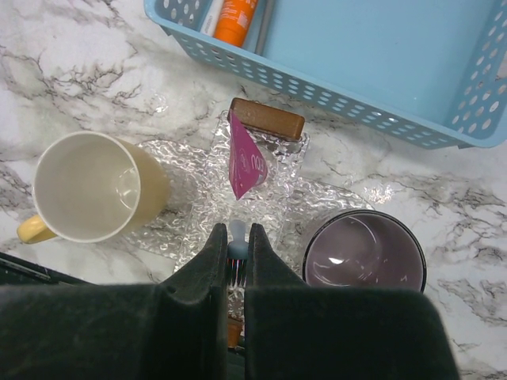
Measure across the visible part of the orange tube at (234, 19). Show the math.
Real size ≈ 3.0 cm
Opposite edges: (219, 14), (249, 24)
Size in the image = √((249 − 219)² + (24 − 14)²) = 32 px
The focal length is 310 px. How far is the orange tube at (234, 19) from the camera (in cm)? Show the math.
Distance = focal length × real size / size in the image = 310 × 3.0 / 32 = 29.1 cm
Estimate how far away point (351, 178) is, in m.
0.313
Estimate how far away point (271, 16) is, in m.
0.306
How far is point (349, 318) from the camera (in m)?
0.032
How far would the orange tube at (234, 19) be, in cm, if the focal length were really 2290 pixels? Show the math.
Distance = focal length × real size / size in the image = 2290 × 3.0 / 32 = 214.7 cm
